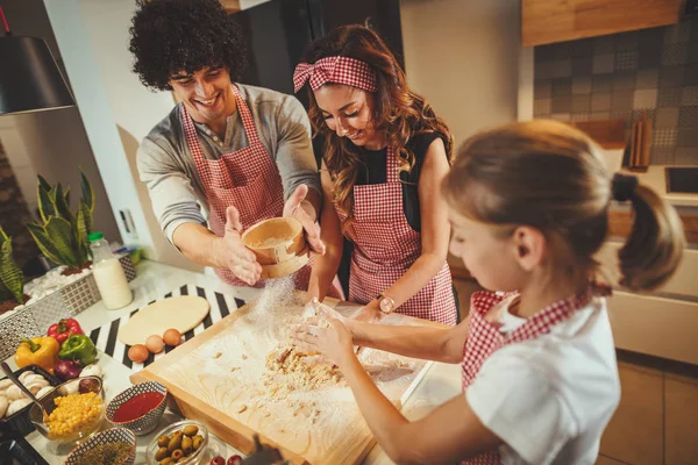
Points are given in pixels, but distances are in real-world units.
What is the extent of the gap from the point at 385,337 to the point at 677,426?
1.85 meters

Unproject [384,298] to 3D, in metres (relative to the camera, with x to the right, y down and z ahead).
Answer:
(0.12, 0.22, 1.40)

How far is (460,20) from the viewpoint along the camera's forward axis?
9.90 feet

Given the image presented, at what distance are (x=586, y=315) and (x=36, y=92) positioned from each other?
166 cm

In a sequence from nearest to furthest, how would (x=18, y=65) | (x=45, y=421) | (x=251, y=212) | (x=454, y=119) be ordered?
(x=45, y=421) < (x=18, y=65) < (x=251, y=212) < (x=454, y=119)

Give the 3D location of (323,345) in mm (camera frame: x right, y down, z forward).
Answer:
(-63, 286, 1048)

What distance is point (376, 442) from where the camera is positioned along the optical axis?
3.19 feet

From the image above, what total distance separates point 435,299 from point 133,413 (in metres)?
1.06

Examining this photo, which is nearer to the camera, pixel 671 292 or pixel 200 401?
pixel 200 401

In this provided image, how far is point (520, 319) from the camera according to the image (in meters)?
0.75

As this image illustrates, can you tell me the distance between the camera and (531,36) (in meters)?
2.38

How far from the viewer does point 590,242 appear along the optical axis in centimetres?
65

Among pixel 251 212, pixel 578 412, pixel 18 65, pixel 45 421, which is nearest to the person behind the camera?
pixel 578 412

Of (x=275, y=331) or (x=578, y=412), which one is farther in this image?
(x=275, y=331)

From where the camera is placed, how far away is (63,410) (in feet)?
3.65

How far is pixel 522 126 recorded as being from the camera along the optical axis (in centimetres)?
65

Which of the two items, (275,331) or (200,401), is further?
(275,331)

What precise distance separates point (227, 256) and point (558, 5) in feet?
7.21

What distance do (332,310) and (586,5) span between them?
83.6 inches

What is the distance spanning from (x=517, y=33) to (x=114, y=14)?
8.03 feet

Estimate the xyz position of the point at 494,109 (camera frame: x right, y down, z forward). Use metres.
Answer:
(1.09, -0.92, 3.12)

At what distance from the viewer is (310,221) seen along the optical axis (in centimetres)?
140

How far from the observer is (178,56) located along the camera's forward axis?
1.36m
